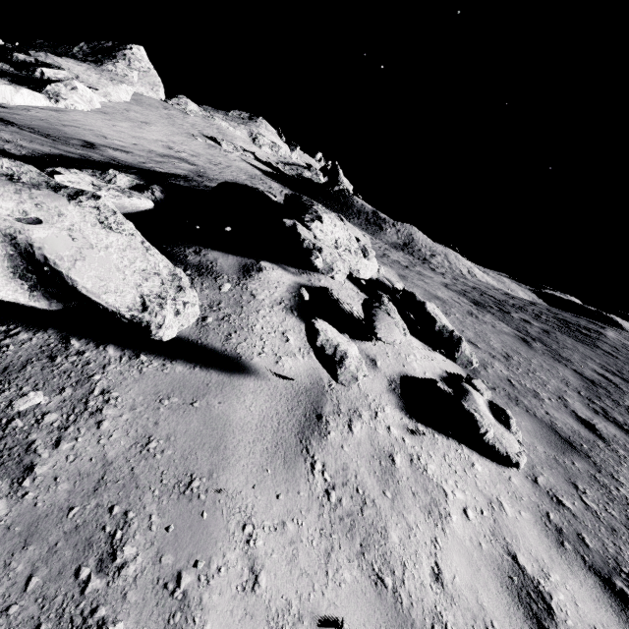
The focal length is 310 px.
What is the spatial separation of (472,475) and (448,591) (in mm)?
1214

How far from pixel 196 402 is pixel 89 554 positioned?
98 centimetres

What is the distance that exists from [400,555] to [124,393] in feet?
6.93

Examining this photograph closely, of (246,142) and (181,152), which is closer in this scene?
(181,152)

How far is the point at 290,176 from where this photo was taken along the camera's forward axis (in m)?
42.8

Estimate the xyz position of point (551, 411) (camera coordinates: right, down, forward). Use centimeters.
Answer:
(384, 156, 508)

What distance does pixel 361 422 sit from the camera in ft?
9.34

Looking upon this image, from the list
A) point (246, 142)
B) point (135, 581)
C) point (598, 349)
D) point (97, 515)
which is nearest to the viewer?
point (135, 581)

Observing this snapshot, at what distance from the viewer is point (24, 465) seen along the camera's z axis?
5.41 ft

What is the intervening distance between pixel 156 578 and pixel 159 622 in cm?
16

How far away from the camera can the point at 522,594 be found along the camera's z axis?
2.16 metres

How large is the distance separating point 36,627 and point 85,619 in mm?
159

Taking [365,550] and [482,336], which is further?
[482,336]

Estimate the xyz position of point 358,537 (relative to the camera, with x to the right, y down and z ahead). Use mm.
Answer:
(275, 1398, 1976)

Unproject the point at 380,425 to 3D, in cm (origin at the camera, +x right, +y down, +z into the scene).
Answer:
(62, 103, 294)

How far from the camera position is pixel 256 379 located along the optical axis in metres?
2.66

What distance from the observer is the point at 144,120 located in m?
28.7

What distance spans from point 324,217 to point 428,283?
29.4ft

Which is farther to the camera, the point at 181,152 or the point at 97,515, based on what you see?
the point at 181,152

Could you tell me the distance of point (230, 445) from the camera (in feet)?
6.84

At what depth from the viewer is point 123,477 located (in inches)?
68.4

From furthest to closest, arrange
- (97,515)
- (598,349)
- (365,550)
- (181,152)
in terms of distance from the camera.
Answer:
(181,152), (598,349), (365,550), (97,515)

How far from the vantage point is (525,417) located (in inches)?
181
